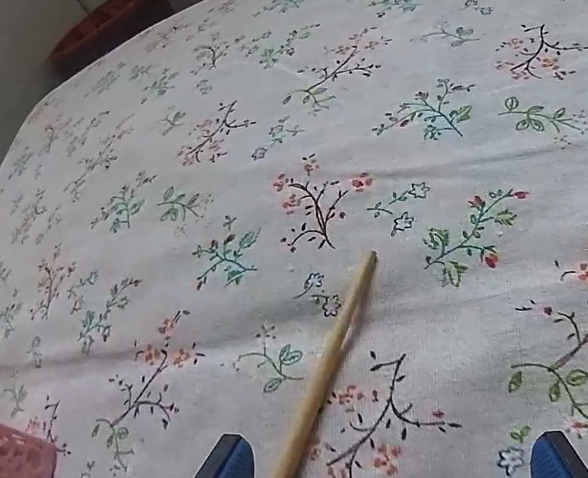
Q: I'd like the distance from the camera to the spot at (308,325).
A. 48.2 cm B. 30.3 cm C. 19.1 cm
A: C.
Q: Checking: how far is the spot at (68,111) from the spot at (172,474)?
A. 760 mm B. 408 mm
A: B.
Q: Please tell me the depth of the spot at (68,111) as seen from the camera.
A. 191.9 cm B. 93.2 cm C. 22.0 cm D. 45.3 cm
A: D.
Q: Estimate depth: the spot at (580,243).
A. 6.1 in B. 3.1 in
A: A.
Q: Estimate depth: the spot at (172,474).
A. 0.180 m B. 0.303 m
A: A.
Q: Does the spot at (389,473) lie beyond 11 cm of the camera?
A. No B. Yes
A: B.
